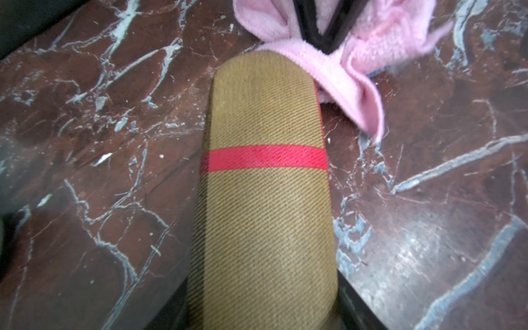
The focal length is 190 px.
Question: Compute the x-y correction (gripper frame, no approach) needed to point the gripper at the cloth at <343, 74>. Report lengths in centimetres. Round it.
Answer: 5 centimetres right, 8 centimetres up

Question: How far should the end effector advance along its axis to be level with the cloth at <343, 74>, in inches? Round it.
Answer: 2 inches

